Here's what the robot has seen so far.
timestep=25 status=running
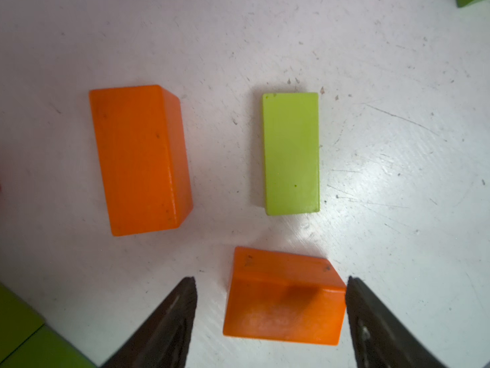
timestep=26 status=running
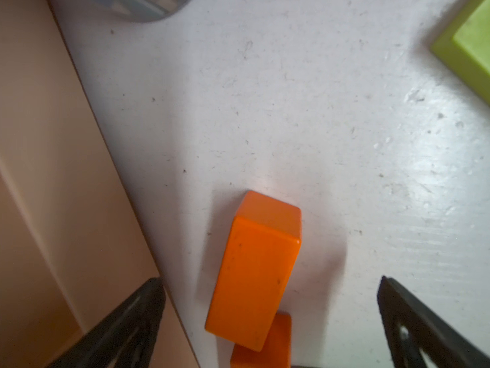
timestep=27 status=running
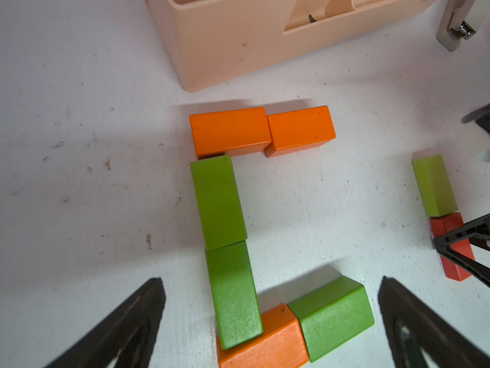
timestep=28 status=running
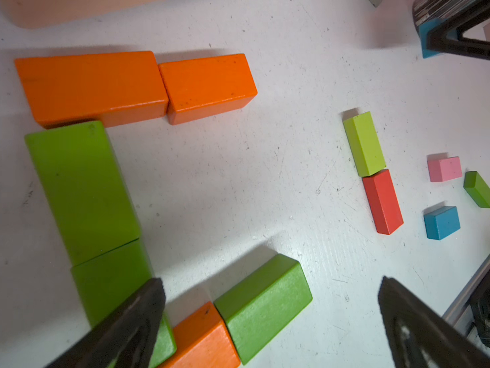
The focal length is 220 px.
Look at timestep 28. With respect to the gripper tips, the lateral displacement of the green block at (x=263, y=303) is 0.003 m left.
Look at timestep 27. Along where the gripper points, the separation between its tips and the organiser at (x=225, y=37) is 0.100 m.
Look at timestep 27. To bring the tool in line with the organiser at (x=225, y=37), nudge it left.
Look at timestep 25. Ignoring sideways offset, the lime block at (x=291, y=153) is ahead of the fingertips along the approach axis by 0.045 m.
